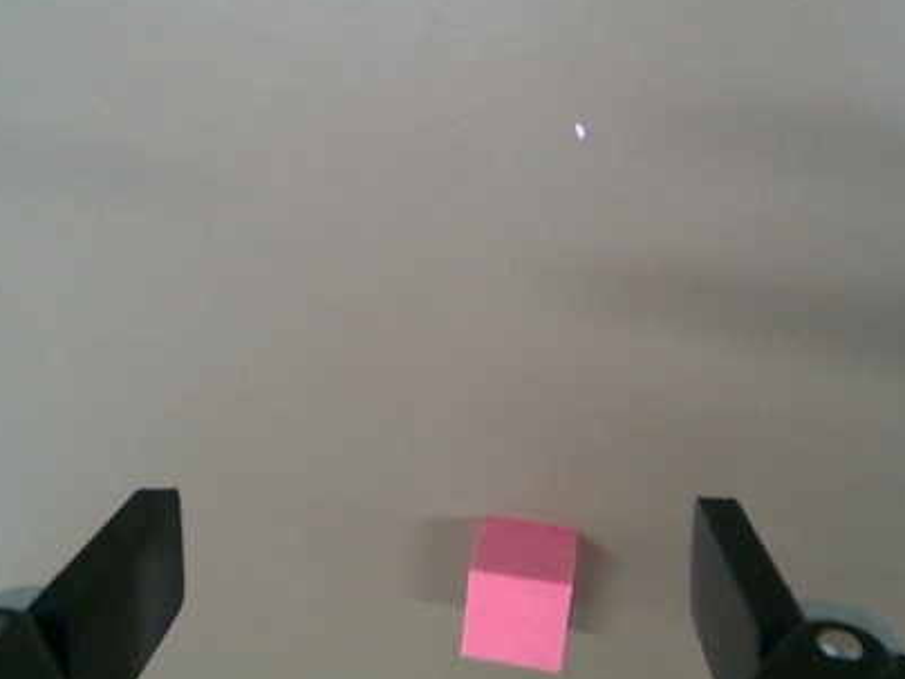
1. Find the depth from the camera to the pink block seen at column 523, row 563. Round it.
52 centimeters
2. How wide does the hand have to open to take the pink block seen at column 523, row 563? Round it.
6 centimeters
